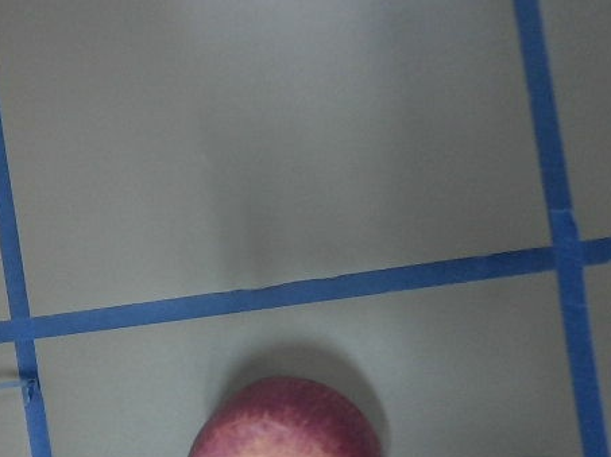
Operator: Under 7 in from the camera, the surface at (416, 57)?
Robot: no
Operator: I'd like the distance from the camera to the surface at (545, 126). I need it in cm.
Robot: roughly 25.6 cm
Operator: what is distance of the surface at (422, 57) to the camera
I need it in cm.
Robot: roughly 26.2 cm
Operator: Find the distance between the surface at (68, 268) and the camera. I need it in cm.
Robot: roughly 28.0 cm
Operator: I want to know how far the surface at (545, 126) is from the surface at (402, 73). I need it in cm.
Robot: roughly 6.1 cm
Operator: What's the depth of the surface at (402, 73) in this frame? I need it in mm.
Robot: roughly 263 mm
